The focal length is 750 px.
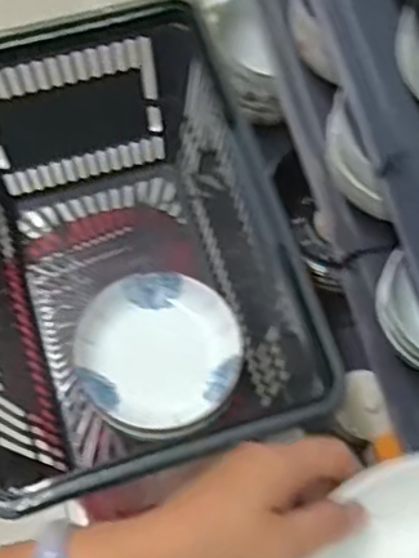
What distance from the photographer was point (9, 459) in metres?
0.758

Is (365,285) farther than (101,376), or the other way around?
(365,285)

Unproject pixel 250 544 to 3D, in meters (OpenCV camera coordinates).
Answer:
(0.018, 0.119, 0.330)

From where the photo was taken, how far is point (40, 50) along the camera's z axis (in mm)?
791

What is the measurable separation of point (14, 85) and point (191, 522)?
0.601 m

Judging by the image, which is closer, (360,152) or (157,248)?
(360,152)

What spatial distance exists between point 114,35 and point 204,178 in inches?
7.36

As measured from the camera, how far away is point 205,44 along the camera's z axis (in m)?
0.787

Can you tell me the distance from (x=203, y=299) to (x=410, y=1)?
14.45 inches

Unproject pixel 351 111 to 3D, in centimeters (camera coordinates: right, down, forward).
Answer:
(15.6, -18.4, 82.4)

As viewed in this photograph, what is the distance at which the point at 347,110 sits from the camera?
2.775 ft

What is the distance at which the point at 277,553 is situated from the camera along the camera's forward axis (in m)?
0.332

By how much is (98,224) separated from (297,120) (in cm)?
31.5

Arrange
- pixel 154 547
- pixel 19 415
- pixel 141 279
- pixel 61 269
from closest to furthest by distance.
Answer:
pixel 154 547
pixel 19 415
pixel 141 279
pixel 61 269

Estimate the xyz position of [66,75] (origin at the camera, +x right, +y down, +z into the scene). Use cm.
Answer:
(-15.4, -22.0, 82.1)

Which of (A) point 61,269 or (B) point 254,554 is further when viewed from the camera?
(A) point 61,269

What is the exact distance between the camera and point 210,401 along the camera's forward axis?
30.28 inches

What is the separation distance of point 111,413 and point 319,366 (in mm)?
231

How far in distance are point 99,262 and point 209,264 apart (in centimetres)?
13.8

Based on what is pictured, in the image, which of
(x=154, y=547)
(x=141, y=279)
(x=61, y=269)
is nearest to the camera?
(x=154, y=547)

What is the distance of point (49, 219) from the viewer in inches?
37.55

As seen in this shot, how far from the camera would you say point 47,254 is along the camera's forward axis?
93.6 cm

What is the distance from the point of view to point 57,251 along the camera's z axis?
3.082 ft
